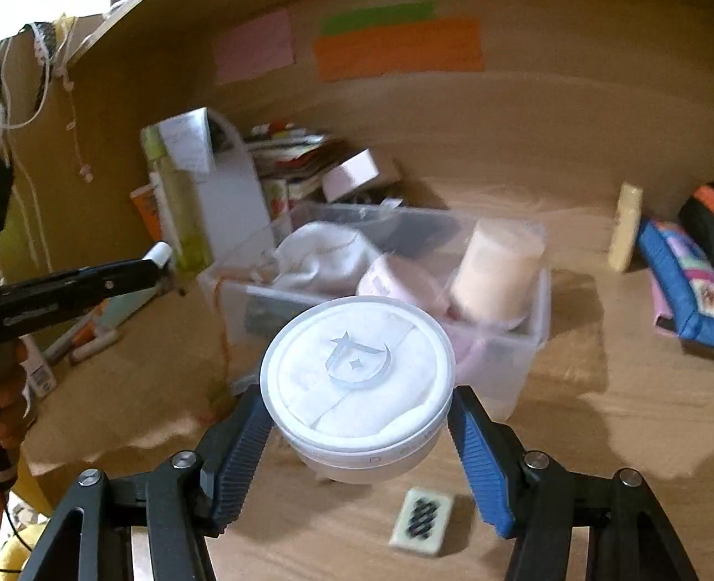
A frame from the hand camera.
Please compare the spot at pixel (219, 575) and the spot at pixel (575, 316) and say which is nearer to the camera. The spot at pixel (219, 575), by the look of it.
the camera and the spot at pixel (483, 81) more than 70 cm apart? No
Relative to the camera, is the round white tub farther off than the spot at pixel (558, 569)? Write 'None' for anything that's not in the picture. Yes
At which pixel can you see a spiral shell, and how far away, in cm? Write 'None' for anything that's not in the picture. None
